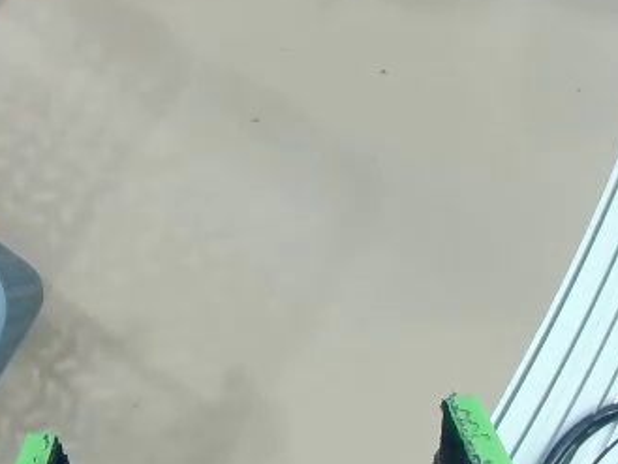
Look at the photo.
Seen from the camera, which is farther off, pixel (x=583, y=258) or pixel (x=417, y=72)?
Pixel (x=583, y=258) is further.
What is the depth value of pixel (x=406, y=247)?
The camera is 38.0 centimetres from pixel (x=406, y=247).
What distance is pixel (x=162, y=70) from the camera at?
35.5 centimetres.
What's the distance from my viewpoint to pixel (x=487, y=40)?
It's 39.3 centimetres away.
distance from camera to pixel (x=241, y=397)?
Depth: 36.0 centimetres.
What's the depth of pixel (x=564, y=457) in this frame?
About 55.0 centimetres from the camera.
